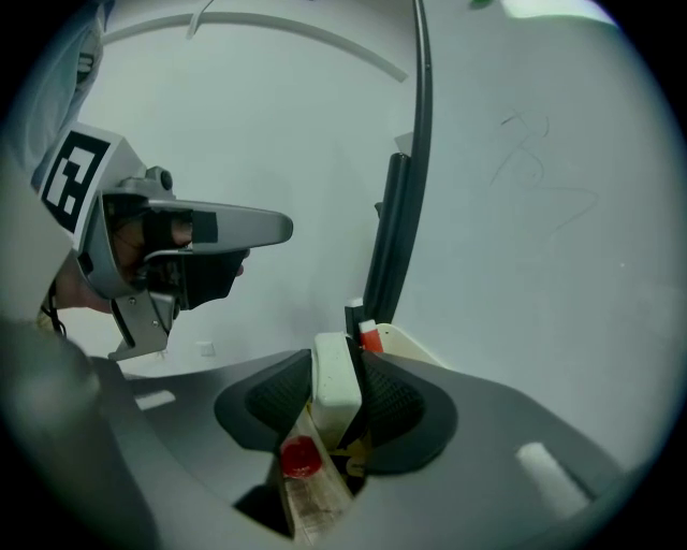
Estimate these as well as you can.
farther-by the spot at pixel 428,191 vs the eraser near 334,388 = 1.3 inches
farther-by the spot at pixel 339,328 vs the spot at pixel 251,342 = 9.1 inches
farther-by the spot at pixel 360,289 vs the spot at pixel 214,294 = 31.8 inches
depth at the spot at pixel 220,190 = 19.7 inches
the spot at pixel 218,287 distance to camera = 5.2 inches
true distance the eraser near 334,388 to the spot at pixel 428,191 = 6.4 inches
